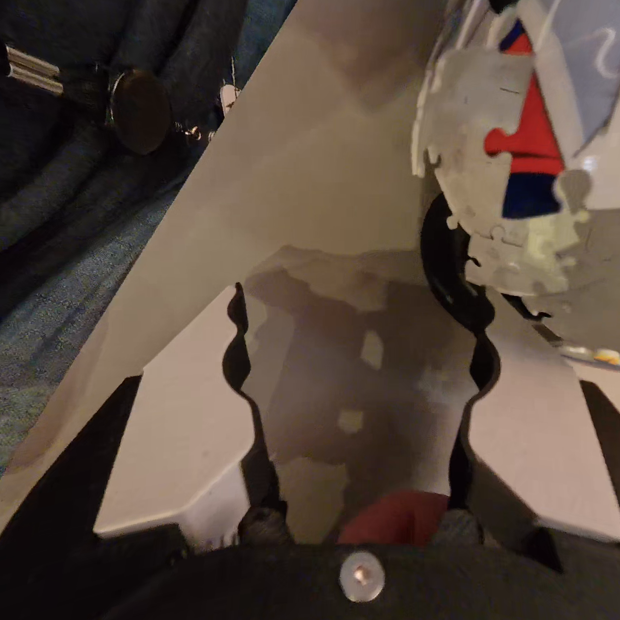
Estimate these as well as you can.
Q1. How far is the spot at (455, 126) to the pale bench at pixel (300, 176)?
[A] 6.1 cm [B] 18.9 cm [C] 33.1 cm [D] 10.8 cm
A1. [D]

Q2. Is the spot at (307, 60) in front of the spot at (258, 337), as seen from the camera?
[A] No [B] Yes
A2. [A]

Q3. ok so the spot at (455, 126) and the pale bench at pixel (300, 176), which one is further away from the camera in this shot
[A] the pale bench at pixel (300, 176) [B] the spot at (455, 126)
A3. [A]

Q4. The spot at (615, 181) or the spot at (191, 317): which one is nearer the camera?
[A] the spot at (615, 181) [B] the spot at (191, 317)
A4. [A]

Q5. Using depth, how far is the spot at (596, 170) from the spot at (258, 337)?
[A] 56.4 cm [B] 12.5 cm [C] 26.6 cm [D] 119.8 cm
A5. [B]

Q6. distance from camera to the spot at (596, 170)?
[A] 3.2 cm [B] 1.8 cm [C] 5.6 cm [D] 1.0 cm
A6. [C]

